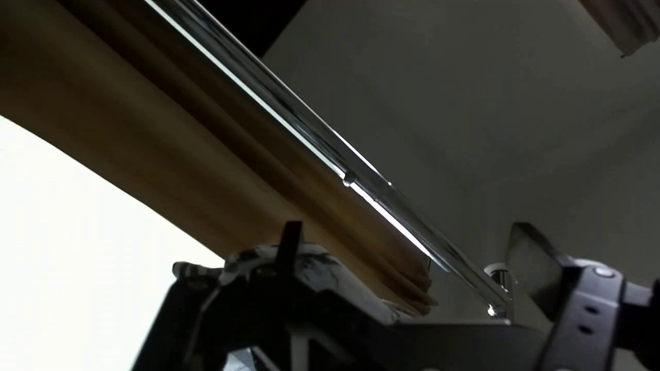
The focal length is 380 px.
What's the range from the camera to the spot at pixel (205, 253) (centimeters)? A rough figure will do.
104 centimeters
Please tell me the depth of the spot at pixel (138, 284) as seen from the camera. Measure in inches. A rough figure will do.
36 inches
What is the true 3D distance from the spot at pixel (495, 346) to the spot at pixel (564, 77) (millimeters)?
1568 millimeters
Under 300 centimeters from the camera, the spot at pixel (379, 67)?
Yes
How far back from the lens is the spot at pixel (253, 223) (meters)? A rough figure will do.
1.04 meters
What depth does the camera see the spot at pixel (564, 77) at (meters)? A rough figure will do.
1.36 meters
